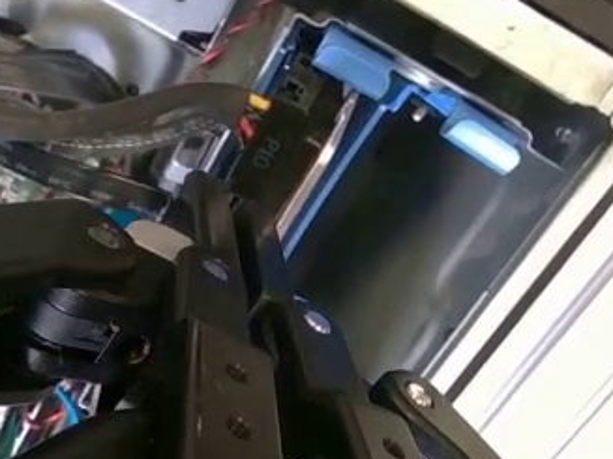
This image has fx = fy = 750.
the spot at pixel (115, 321) distance from viewpoint: 0.107 m
the spot at pixel (572, 126) / the spot at pixel (306, 100) distance: 0.056 m
closer to viewer the spot at pixel (360, 47) vs the spot at pixel (85, 362): the spot at pixel (85, 362)
